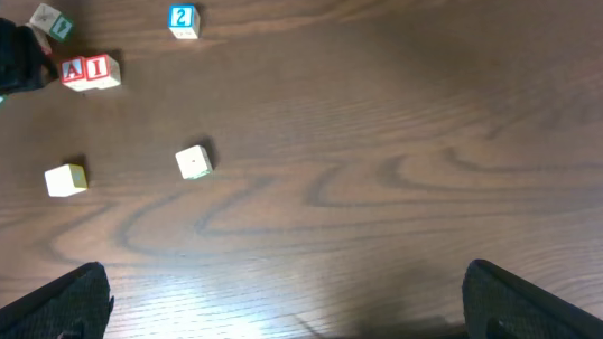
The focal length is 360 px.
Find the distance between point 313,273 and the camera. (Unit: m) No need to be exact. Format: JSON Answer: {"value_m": 0.43}
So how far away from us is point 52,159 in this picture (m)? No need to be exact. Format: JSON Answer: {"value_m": 0.44}
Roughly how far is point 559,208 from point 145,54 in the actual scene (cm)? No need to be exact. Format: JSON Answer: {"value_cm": 54}
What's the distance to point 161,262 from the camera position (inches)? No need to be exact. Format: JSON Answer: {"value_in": 17}
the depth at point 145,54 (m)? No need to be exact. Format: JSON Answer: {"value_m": 0.45}
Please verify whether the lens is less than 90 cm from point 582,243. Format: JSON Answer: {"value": true}
